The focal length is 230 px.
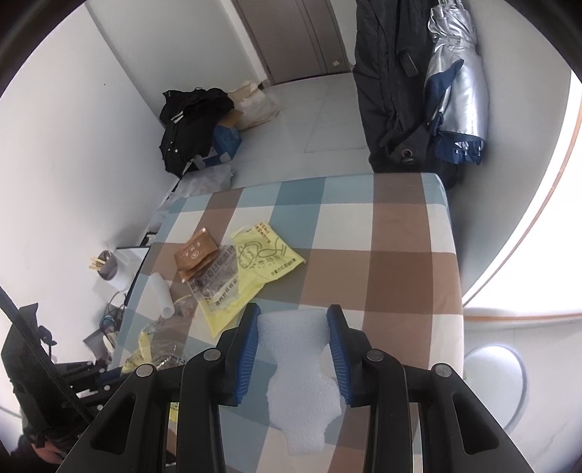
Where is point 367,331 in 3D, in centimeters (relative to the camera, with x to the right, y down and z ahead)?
(6.7, 8.3, 18.3)

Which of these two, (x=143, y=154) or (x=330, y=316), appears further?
(x=143, y=154)

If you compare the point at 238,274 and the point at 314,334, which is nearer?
the point at 314,334

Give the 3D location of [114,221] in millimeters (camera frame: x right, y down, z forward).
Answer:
(-863, -88, 891)

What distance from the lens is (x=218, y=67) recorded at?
146.0cm

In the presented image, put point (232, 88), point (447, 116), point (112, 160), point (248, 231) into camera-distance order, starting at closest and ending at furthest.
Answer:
1. point (447, 116)
2. point (248, 231)
3. point (112, 160)
4. point (232, 88)

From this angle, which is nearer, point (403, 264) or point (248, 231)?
point (403, 264)

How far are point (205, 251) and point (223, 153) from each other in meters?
1.151

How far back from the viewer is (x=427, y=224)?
0.712 ft

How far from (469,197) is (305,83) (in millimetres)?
2093

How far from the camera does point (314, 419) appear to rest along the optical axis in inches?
3.57

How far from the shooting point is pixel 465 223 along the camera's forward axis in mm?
301

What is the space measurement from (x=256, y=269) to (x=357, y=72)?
0.994ft

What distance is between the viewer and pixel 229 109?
1.149 meters

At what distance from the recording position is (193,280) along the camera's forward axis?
271 mm

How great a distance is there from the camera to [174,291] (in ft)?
0.933

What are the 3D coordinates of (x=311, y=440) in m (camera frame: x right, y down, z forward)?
(0.011, 0.109, 0.088)

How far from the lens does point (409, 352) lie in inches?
6.21

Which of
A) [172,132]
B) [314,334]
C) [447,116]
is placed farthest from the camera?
[172,132]

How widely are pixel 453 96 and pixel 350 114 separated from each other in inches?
48.77

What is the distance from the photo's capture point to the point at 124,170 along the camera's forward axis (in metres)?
0.916

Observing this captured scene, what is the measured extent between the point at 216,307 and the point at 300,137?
1.181m

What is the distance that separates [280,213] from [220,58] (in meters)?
1.951
